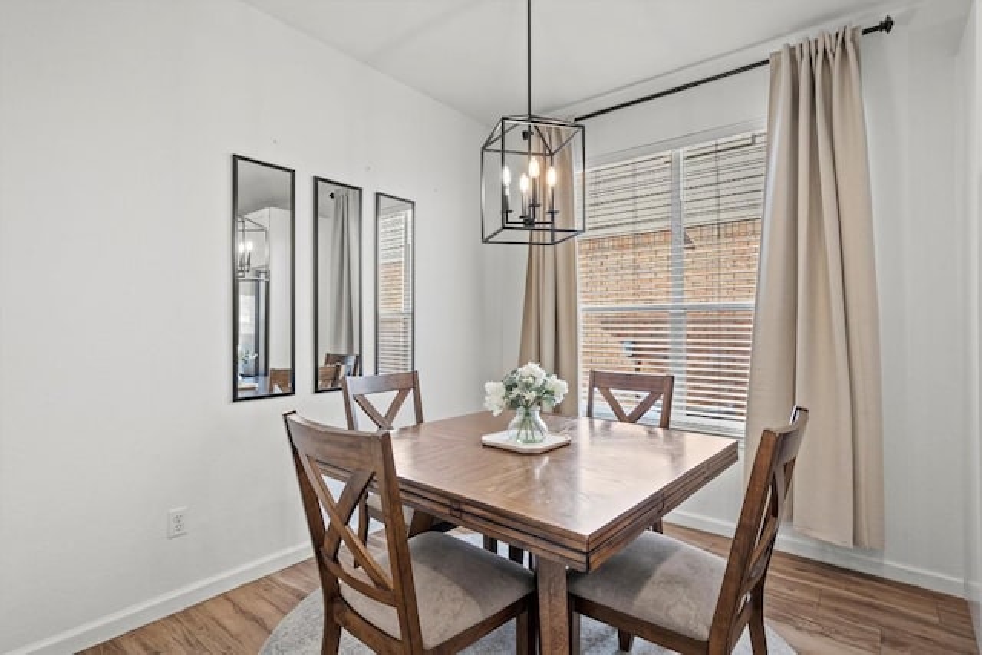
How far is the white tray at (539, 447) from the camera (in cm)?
194.9
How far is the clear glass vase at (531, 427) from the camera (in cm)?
196.6
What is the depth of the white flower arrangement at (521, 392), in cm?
190.5
